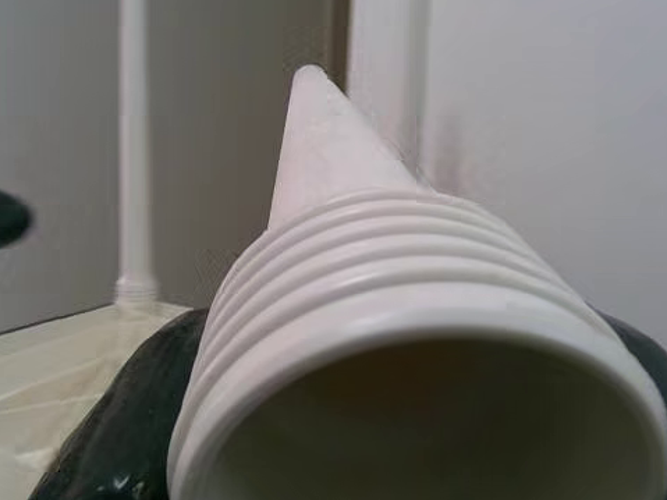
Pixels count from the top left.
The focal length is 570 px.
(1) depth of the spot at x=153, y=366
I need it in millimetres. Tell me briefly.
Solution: Looking through the camera, the spot at x=153, y=366 is about 67mm away.
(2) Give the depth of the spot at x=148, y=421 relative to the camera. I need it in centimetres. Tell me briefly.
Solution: The z-distance from the camera to the spot at x=148, y=421 is 6.1cm.
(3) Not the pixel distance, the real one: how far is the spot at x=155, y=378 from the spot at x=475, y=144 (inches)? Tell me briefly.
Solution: The actual distance between the spot at x=155, y=378 and the spot at x=475, y=144 is close to 25.2in.
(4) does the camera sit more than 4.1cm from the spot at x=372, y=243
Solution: yes
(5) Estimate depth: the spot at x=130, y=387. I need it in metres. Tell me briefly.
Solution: From the lens, the spot at x=130, y=387 is about 0.065m away.
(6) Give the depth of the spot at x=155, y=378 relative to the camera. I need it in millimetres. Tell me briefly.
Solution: The depth of the spot at x=155, y=378 is 65mm.
